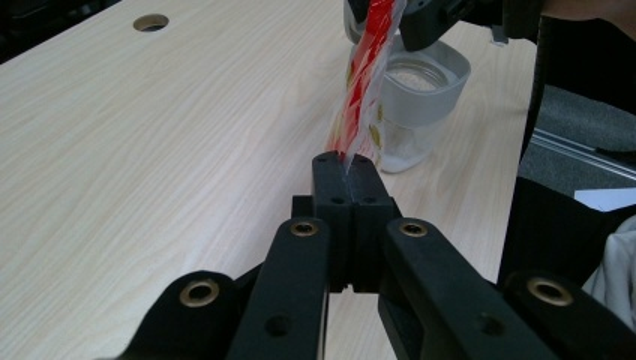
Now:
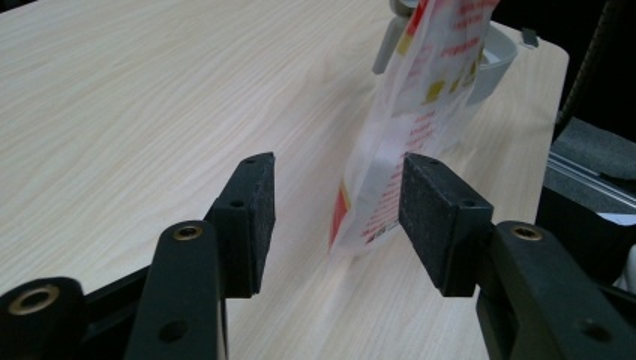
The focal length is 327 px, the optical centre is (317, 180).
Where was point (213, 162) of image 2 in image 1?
[198, 200]
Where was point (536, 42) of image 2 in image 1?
[505, 39]
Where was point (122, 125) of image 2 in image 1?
[110, 172]
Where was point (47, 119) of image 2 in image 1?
[39, 174]
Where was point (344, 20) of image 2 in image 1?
[315, 38]
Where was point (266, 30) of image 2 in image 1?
[240, 59]
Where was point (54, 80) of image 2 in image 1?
[43, 134]
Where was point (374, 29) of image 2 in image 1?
[345, 44]
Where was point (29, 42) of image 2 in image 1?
[17, 99]
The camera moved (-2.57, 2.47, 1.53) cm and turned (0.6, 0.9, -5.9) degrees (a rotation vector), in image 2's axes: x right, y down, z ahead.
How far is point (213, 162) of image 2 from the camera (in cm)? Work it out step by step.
In image 1: (198, 200)
Lens distortion: small
With the camera's turn undone = (198, 200) rotated by (-0.6, -0.9, 5.9) degrees = (190, 191)
Shift in y = 191 − 162 = 29 px
Pixels from centre = 191 − 180 = 11 px
Depth = (focal length × move down − pixels from centre × move ahead) / shift = (327 × 2.47 − 11 × 1.53) / 29 = (807.69 − 16.83) / 29 = 790.86 / 29 = 27.3 cm
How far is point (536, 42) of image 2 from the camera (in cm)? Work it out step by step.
In image 1: (505, 39)
Lens distortion: small
With the camera's turn undone = (505, 39) rotated by (-0.6, -0.9, 5.9) degrees = (511, 64)
Shift in x = 511 − 536 = -25 px
Pixels from centre = 511 − 317 = 194 px
Depth = (focal length × move right − pixels from centre × move ahead) / shift = (327 × (-2.57) − 194 × 1.53) / (-25) = (-840.39 − 296.82) / (-25) = -1137.21 / (-25) = 45.5 cm
